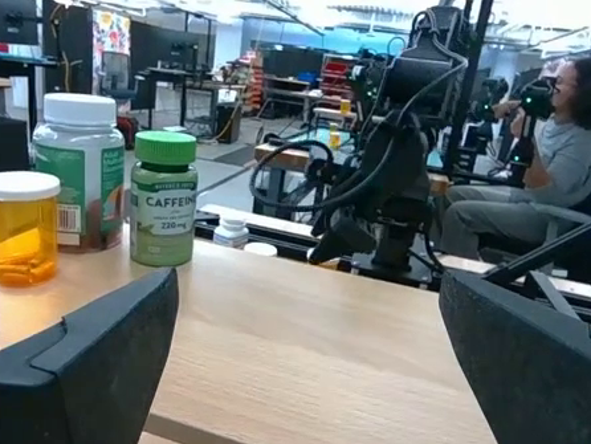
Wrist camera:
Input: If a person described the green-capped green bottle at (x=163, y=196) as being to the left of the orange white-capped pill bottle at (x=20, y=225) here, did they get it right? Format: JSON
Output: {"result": "no"}
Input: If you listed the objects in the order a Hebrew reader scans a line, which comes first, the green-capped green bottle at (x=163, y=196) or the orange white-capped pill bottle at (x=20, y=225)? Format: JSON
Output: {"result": "the green-capped green bottle"}
